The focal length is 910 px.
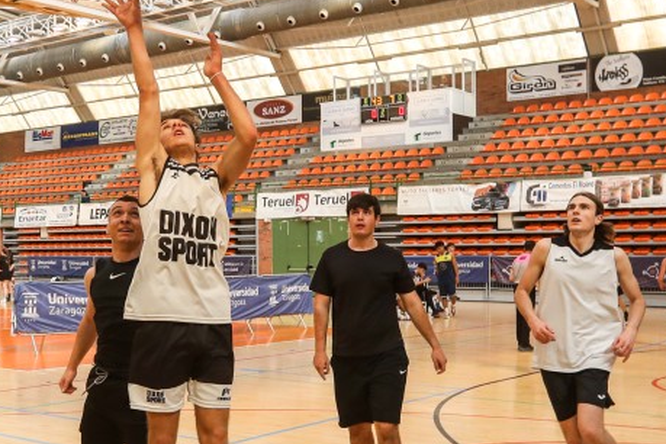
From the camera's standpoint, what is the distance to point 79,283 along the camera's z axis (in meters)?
12.2

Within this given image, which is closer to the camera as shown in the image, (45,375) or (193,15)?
(45,375)

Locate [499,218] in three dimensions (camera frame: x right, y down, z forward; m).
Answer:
(4.04, -0.07, 21.98)

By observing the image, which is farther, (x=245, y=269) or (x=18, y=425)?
(x=245, y=269)

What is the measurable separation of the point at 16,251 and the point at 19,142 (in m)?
7.30

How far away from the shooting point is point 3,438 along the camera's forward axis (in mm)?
6886

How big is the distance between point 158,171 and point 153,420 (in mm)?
894

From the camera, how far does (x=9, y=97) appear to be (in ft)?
123

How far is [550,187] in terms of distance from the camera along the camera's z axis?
21.0 meters

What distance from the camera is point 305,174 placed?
26718 millimetres

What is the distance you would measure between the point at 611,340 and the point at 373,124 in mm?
21989

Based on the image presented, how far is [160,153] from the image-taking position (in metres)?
3.38

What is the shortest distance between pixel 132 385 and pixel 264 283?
37.8 feet

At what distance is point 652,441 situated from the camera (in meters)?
6.49

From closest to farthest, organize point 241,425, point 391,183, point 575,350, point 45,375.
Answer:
point 575,350 < point 241,425 < point 45,375 < point 391,183

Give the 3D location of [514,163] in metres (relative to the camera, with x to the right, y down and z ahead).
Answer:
(4.56, -1.46, 22.81)

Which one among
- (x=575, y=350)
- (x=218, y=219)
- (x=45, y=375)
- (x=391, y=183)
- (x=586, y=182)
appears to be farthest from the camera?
(x=391, y=183)

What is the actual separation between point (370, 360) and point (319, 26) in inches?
966

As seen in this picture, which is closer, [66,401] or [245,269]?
[66,401]

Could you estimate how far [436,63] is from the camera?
27454mm

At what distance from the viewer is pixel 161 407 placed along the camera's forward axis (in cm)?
321

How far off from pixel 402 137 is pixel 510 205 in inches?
196

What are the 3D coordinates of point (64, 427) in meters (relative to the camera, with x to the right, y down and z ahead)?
(-2.16, 1.66, 7.34)
